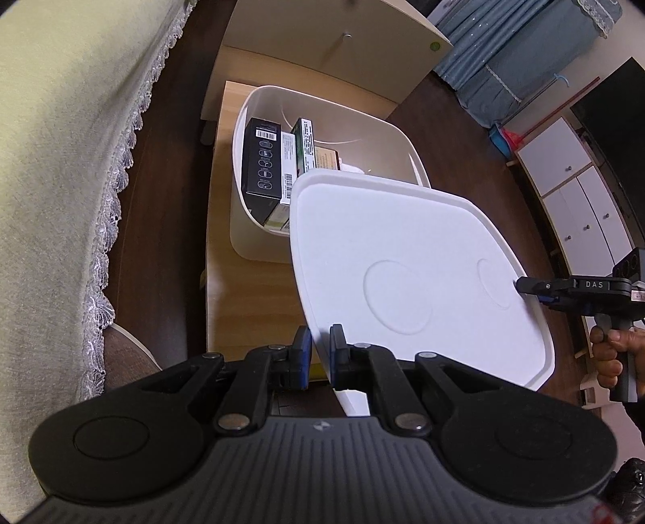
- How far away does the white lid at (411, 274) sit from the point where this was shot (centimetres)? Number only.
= 22.2
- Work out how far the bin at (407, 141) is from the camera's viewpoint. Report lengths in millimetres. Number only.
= 447
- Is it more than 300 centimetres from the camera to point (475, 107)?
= No.
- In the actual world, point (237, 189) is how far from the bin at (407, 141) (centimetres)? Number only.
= 30.3
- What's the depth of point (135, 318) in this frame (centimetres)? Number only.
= 43.9
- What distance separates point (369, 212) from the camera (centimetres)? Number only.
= 24.1
